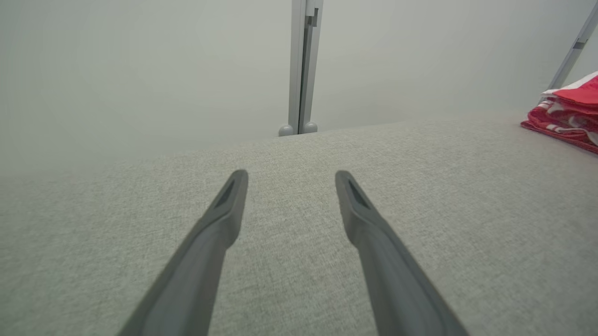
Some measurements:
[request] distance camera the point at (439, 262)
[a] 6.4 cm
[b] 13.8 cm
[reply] [b]
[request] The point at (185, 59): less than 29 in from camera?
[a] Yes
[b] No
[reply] [a]
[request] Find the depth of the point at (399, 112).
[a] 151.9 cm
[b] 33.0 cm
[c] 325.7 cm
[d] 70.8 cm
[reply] [d]
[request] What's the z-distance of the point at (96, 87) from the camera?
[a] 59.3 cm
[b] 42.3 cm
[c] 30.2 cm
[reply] [b]
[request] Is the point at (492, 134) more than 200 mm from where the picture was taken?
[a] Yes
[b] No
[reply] [a]
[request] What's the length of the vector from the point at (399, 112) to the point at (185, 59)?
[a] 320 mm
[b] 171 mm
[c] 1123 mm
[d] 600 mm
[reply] [d]
